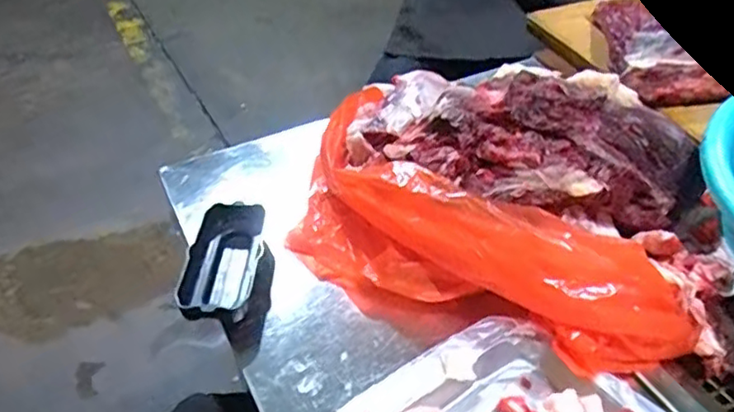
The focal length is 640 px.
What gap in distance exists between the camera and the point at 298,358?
43.4 centimetres

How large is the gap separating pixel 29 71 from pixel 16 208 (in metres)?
0.443

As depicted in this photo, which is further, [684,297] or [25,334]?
[25,334]

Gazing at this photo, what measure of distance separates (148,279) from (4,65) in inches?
33.95

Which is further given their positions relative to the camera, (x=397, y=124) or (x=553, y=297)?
(x=397, y=124)

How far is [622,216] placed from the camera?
1.543 feet

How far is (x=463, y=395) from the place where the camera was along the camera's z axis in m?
0.406

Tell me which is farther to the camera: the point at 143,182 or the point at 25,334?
the point at 143,182

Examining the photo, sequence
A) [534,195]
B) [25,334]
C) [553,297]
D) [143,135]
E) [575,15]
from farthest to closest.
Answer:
1. [143,135]
2. [25,334]
3. [575,15]
4. [534,195]
5. [553,297]

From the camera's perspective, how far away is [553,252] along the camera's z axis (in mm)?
408

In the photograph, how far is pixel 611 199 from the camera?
45.3 centimetres

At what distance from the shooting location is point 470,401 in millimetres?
408

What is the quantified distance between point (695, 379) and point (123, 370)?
0.928 meters

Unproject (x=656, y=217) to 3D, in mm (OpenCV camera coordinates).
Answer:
(214, 8, 474)

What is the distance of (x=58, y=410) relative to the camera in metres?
1.040

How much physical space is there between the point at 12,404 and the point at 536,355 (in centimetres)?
94.1

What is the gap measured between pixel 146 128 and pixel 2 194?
36.6cm

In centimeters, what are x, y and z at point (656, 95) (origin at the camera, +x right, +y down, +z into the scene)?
(27.2, -10.4, 60.0)

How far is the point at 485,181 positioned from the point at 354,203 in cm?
9.9

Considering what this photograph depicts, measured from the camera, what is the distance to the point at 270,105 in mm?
1779

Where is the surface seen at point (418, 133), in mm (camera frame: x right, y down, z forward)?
(43, -61, 531)

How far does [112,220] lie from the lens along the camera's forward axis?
1.723 meters

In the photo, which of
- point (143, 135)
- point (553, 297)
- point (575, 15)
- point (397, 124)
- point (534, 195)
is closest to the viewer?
point (553, 297)
